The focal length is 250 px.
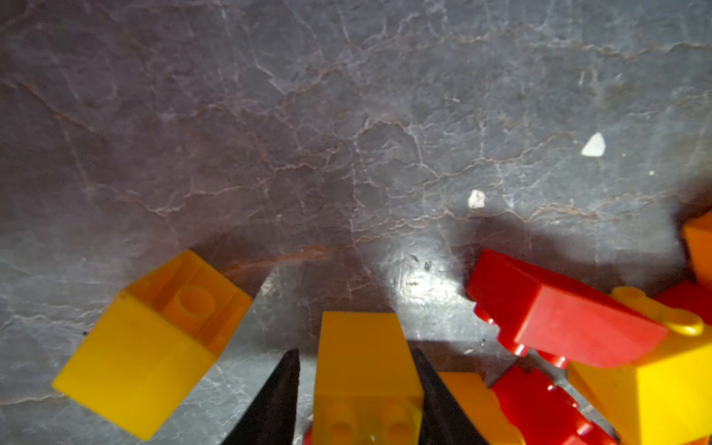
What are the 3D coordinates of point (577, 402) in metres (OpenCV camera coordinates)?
(0.112, 0.085, 0.125)

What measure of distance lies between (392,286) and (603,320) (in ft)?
0.221

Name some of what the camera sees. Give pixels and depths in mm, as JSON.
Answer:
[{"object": "upturned yellow lego", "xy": [150, 343], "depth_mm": 71}]

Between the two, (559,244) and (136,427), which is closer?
(136,427)

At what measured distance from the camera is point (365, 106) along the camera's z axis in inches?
3.52

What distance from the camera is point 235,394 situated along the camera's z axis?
0.114 metres

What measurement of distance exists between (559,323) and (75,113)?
171mm

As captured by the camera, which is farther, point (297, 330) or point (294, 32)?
point (297, 330)

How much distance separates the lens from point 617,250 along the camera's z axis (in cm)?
10.7

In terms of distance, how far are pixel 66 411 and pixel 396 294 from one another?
0.155 meters

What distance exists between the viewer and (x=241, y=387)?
113 millimetres

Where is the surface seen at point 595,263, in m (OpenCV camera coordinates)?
(0.104, 0.017, 0.108)

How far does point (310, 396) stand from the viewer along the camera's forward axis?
116mm

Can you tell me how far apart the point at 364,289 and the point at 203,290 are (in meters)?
0.060

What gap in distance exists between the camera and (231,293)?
0.096 meters

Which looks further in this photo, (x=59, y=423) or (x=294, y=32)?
(x=59, y=423)

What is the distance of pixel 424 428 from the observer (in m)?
0.078

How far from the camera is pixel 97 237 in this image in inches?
3.75
